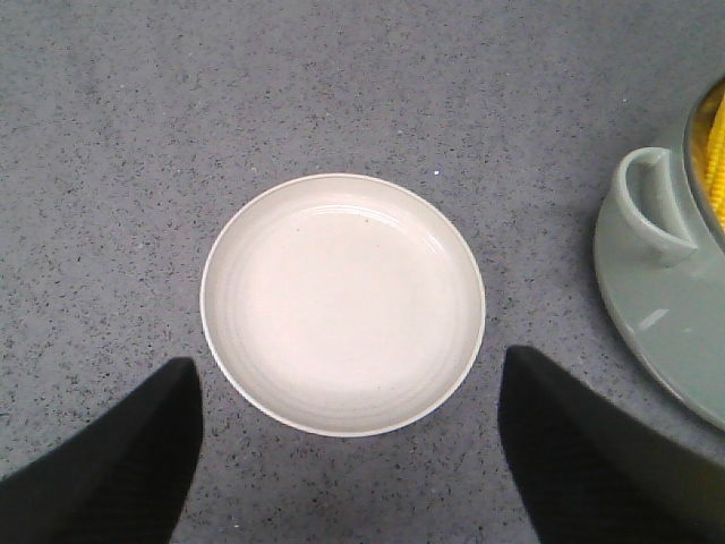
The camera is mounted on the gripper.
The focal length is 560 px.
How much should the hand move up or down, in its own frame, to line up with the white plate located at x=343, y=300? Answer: 11.1 centimeters down.
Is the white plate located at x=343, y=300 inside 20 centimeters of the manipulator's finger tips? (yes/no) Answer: No.
